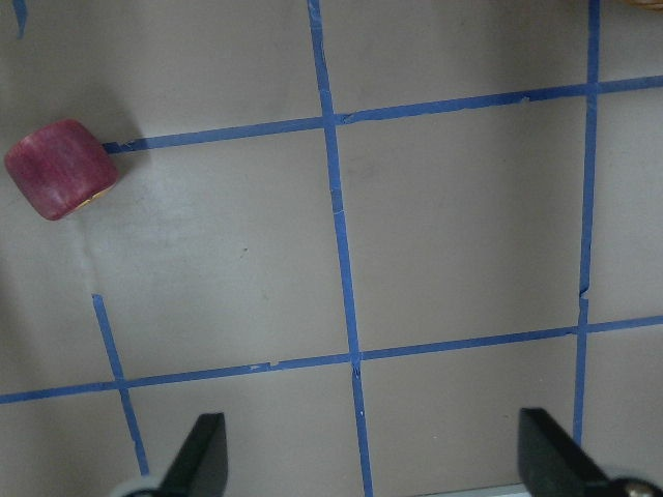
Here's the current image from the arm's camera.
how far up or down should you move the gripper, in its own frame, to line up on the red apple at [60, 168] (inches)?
Up by 3.9 inches.
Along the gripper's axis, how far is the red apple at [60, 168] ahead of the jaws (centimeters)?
23.1 centimeters.
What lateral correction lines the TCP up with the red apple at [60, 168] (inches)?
Left by 9.1 inches.
